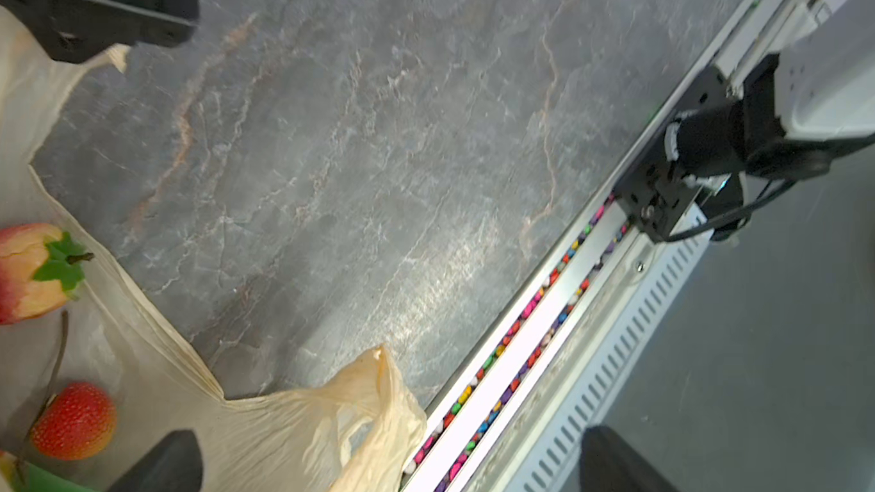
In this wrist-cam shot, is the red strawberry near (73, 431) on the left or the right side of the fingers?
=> left
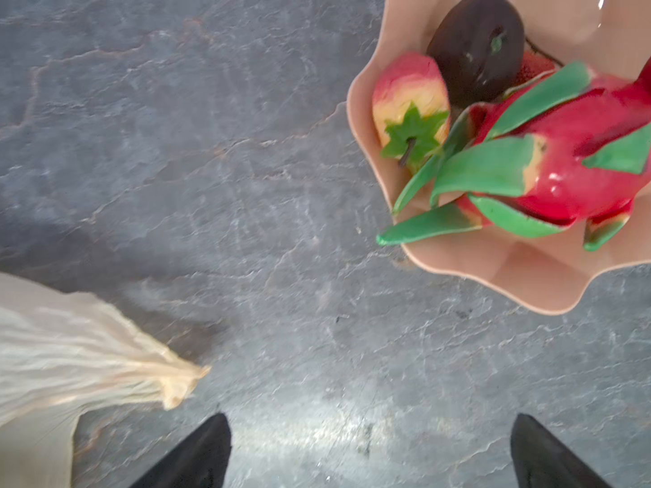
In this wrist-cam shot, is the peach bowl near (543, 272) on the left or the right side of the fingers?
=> right
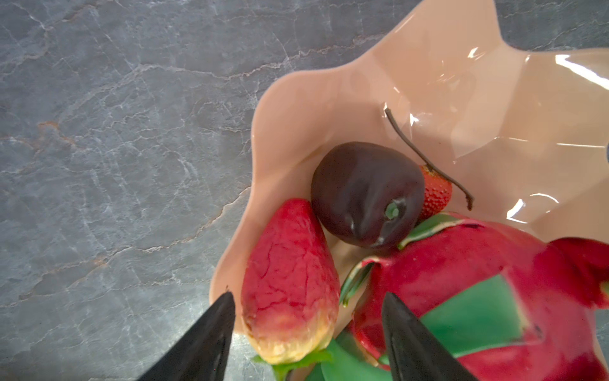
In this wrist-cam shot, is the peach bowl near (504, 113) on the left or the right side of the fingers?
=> right
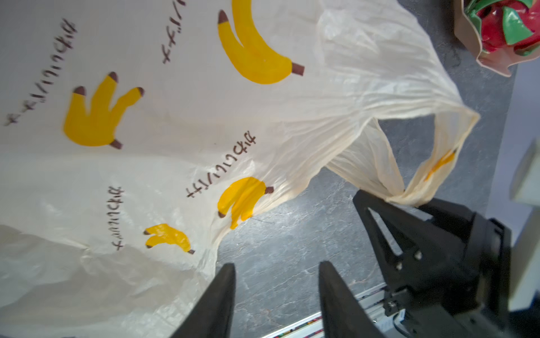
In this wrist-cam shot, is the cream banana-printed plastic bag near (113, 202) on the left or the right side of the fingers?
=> left
